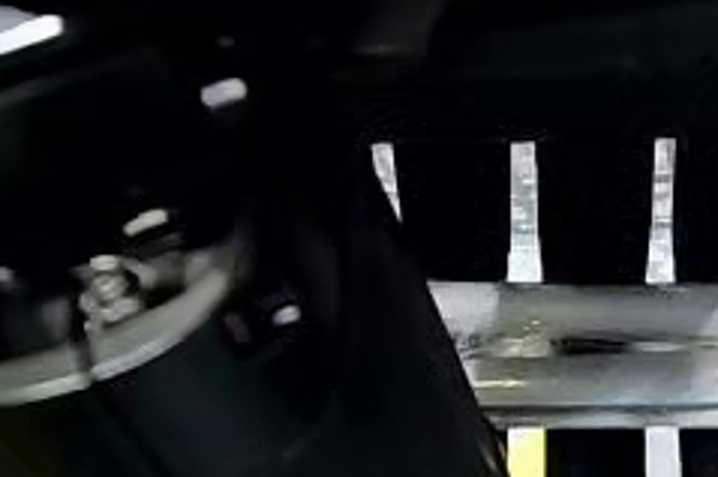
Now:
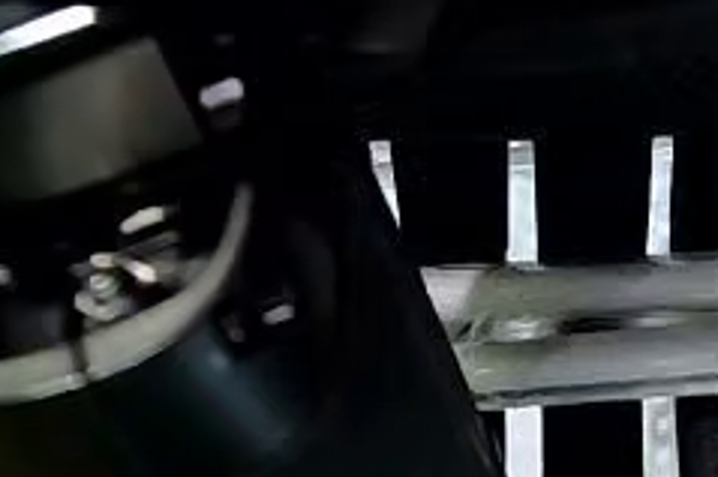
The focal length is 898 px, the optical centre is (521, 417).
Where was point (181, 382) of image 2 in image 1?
on the gripper
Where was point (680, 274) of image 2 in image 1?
moved
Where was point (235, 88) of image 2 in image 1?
on the gripper
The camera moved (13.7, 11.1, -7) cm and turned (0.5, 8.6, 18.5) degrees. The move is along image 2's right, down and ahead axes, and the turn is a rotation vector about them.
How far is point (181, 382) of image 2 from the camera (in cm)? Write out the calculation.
In image 1: it moves with the camera, so can't triangulate
Depth by eye: about 5.8 cm
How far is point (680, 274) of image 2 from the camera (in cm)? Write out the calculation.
In image 1: it moved, so can't triangulate
Depth by eye: about 11.4 cm
